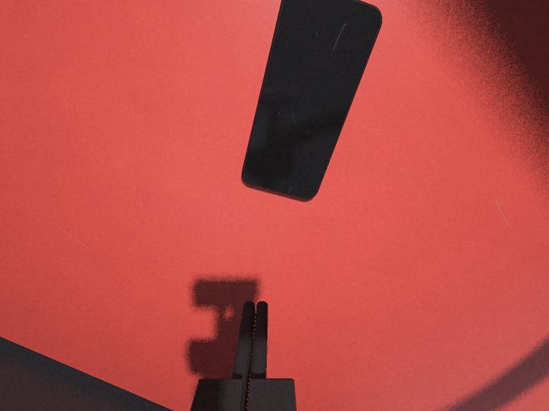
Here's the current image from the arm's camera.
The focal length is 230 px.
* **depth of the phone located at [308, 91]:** 7.5 inches
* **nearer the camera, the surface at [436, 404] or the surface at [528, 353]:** The surface at [528, 353]
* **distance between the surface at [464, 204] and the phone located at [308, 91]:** 7.8 inches
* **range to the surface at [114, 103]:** 7.9 inches
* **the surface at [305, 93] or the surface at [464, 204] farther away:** The surface at [464, 204]
